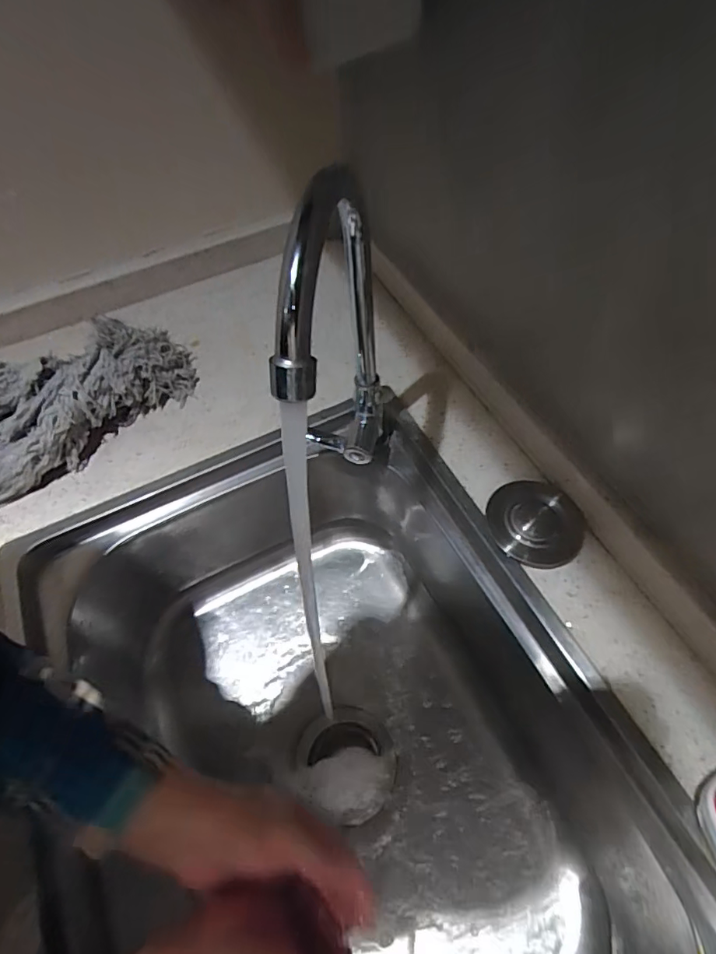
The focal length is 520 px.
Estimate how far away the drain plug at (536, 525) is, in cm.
47.6
